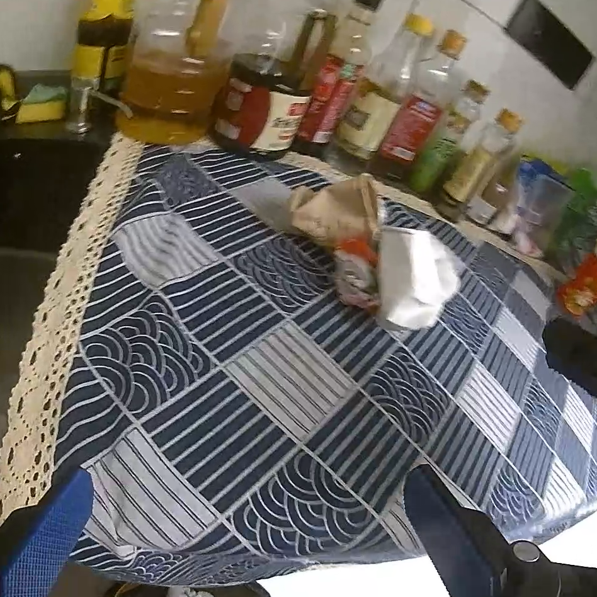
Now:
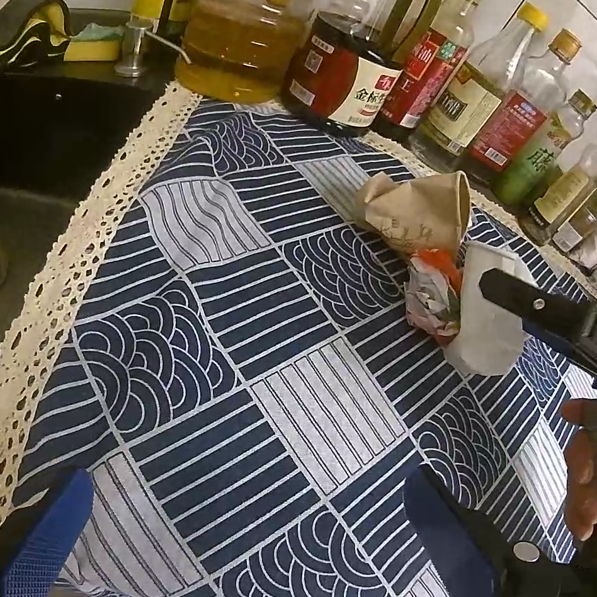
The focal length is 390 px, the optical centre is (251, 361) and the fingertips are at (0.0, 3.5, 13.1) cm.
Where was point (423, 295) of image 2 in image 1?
[350, 277]
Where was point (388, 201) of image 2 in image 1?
[310, 207]
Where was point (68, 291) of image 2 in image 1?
[70, 314]
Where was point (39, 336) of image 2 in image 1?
[53, 351]
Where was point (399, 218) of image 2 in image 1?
[321, 219]
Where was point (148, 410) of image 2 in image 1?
[151, 394]
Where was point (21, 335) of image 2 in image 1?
[36, 353]
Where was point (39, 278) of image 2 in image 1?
[42, 308]
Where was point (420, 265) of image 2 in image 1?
[343, 254]
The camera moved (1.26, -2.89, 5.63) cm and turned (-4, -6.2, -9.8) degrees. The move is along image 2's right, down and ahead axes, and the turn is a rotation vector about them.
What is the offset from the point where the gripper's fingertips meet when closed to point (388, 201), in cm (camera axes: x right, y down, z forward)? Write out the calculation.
Match in image 1: (310, 207)
Lens distortion: too large to triangulate
Estimated depth: about 24.2 cm
Right of the camera: about 9.5 cm
Down from the camera: about -11.1 cm
From the fingertips = (right, down, depth) - fingertips = (9.5, -11.1, 24.2) - (0.0, 3.5, 13.1) = (9.5, -14.6, 11.1) cm
Between the fingers? no
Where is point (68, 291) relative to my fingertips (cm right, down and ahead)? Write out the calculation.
Match in image 1: (70, 314)
Lens distortion: noticeable, but triangulation still works here
Corrected for the turn = (70, 314) rotated by (4, 6.2, 9.8) degrees = (129, 263)
Parallax in x = 129 - 68 = 61 px
Pixels from centre = 129 - 251 = -122 px
Depth = (focal length * move right - pixels from centre * move ahead) / parallax = (390 * 1.26 - (-122) * 5.63) / 61 = (491.4 - (-686.86)) / 61 = 1178.26 / 61 = 19.3 cm
Right of the camera: about -9.9 cm
Down from the camera: about -3.8 cm
From the fingertips = (right, down, depth) - fingertips = (-9.9, -3.8, 19.3) - (0.0, 3.5, 13.1) = (-9.9, -7.3, 6.2) cm
Between the fingers? no
